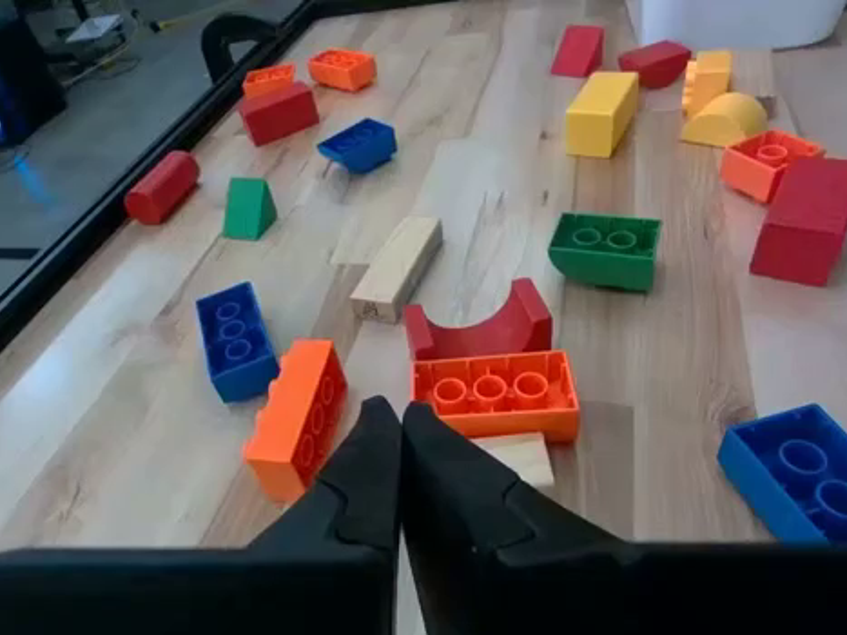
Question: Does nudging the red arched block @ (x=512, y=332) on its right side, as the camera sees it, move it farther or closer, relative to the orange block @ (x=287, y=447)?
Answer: closer

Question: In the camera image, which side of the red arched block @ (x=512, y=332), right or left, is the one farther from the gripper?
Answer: right

